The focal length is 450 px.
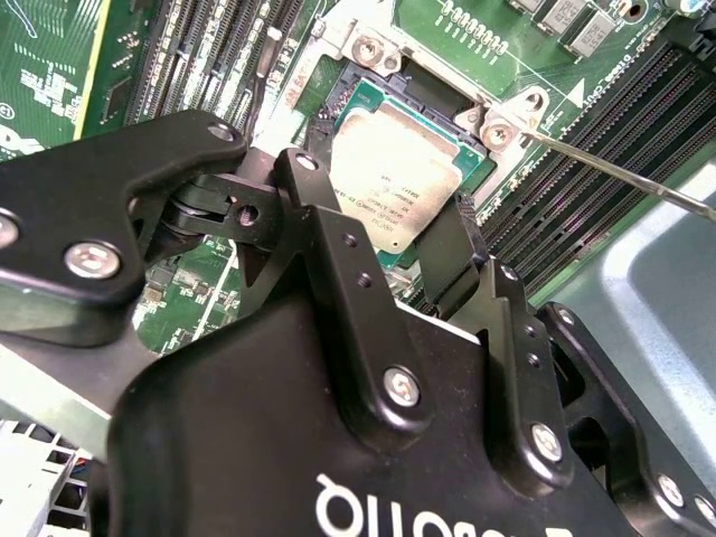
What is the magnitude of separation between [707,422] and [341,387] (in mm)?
109

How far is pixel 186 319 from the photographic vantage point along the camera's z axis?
0.636 feet

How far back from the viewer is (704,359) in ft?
0.411

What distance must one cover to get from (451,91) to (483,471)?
10.3 cm

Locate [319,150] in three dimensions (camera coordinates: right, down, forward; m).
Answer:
(-0.010, -0.033, 0.126)

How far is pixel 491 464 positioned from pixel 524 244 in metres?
0.106

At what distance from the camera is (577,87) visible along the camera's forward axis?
5.12 inches

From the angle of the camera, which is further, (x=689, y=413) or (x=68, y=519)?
(x=68, y=519)

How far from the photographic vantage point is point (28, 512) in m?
0.201

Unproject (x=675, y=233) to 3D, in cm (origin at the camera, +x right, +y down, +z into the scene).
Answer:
(10.9, -1.2, 15.0)

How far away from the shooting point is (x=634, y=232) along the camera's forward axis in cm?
16.0

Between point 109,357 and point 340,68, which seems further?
point 340,68

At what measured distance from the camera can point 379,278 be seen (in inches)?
3.44

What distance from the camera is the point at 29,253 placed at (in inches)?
2.30

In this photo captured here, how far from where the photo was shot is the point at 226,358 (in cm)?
6.5

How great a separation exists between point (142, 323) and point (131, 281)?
0.486ft

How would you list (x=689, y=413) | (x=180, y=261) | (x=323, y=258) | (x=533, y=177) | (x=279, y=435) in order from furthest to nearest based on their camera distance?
(x=180, y=261)
(x=533, y=177)
(x=689, y=413)
(x=323, y=258)
(x=279, y=435)

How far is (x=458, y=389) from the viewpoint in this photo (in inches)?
3.30

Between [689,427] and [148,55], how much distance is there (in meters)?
0.180

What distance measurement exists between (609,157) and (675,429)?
8.3cm

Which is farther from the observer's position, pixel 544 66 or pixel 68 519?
pixel 68 519

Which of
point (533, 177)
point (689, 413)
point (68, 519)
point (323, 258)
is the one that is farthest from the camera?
point (68, 519)

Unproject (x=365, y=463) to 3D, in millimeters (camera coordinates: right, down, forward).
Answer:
(1, 28, 63)
